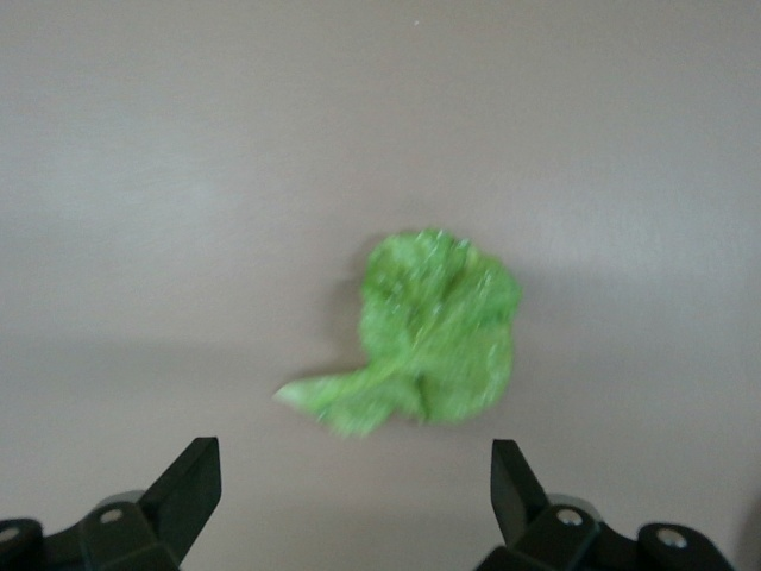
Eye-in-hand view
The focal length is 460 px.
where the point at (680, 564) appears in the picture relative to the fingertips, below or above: below
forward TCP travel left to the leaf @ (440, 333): 14.3 cm
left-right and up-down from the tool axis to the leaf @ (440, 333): right: 4.7 cm, up: 2.2 cm
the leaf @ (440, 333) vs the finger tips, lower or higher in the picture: higher
